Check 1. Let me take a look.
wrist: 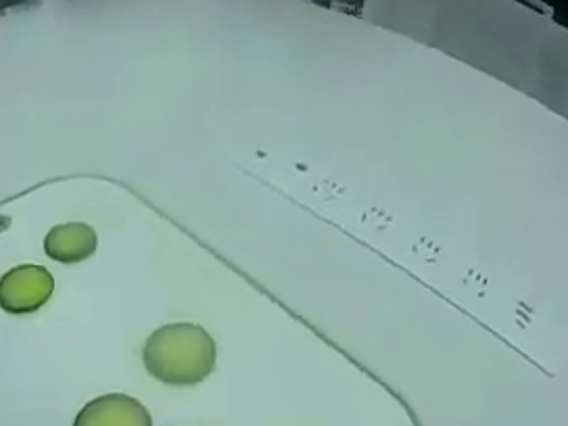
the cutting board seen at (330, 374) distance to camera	20.1 cm.
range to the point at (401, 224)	31.3 cm.
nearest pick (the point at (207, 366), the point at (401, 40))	The point at (207, 366).
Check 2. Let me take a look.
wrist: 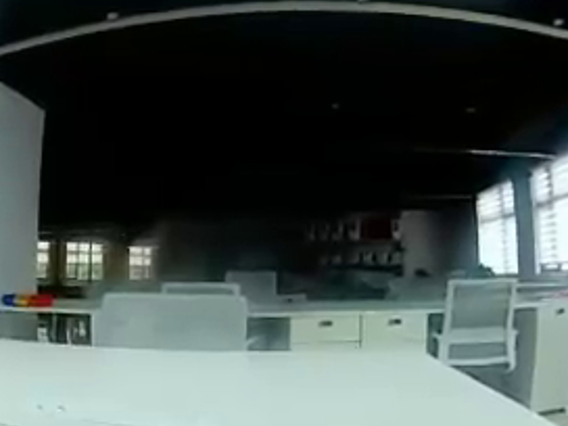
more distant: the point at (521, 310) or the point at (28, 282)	The point at (28, 282).
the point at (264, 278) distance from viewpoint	352.8 cm.
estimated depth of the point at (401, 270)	441.2 cm.
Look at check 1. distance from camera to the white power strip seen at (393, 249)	29.0 cm.
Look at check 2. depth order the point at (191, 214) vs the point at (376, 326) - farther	The point at (191, 214).
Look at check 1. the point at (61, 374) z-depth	16.8 cm.
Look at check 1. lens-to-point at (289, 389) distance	19.0 cm.
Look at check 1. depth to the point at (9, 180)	27.0 cm.
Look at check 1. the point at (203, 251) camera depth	24.7 cm.
